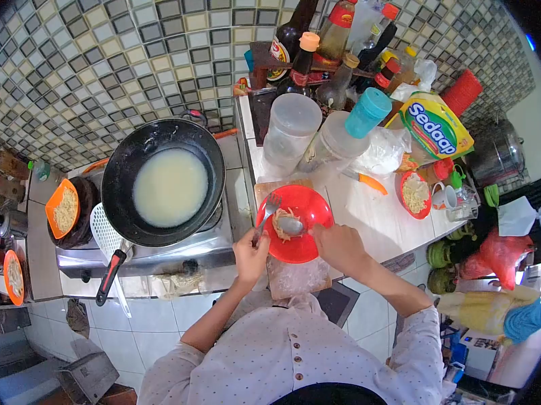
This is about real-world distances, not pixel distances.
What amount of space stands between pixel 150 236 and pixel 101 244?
0.634 ft

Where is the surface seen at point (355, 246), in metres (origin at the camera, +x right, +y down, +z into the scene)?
(0.142, 0.073, 0.321)

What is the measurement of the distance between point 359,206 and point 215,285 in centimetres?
48.1

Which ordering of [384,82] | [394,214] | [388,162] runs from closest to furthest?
[384,82] → [388,162] → [394,214]

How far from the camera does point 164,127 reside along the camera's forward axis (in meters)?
0.51

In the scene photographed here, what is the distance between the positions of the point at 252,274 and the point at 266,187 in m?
0.19

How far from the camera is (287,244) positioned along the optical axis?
0.40 m

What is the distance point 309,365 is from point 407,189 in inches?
21.77

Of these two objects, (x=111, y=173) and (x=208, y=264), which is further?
(x=208, y=264)

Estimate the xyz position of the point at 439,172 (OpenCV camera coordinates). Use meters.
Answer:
(0.527, -0.096, 0.481)

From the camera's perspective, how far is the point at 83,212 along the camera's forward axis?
0.46 meters

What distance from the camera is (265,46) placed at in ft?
1.20

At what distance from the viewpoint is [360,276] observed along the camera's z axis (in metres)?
0.30

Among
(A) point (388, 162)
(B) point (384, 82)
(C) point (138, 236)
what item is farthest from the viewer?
(A) point (388, 162)

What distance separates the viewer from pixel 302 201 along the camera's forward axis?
0.43 m

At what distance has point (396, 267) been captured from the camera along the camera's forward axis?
144.1cm

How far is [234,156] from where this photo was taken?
2.345 ft

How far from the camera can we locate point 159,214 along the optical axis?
0.49m

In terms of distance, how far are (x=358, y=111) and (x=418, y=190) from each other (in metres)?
0.43

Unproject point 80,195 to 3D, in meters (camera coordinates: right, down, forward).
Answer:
(-0.622, -0.030, 0.470)

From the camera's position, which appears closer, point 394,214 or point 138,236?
point 138,236

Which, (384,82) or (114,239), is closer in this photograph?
(384,82)

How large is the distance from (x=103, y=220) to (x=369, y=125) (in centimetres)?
69.6
